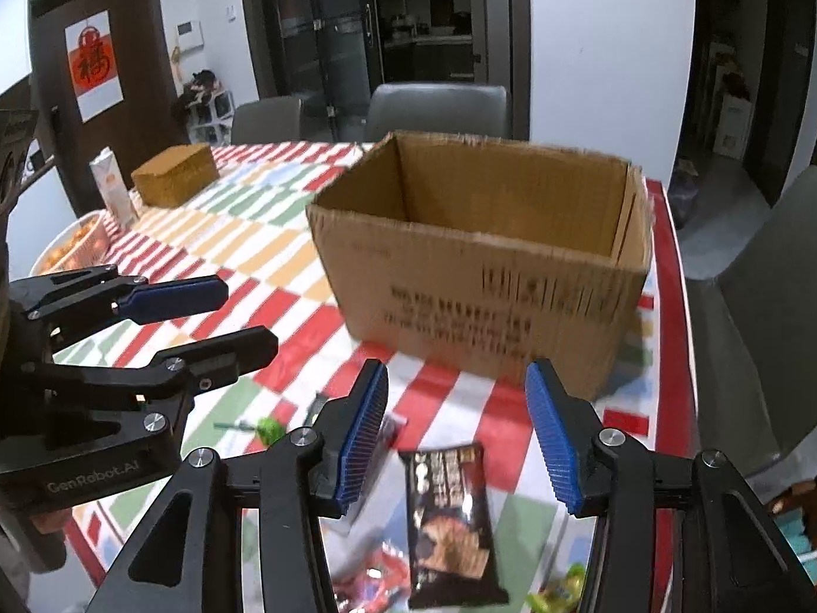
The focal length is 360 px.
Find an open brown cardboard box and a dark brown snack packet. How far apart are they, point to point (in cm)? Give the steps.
Open brown cardboard box: at (481, 288), depth ≈ 22.3 cm
Dark brown snack packet: at (451, 518), depth ≈ 19.7 cm
Gap across the image ≈ 15.1 cm
Depth gap = 22.3 - 19.7 = 2.6 cm
Total distance = √(gap across the image² + depth gap²) = √(15.1² + 2.6²) = 15.3 cm
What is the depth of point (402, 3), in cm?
313.4
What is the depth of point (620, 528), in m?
0.051
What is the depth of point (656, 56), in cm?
97.1
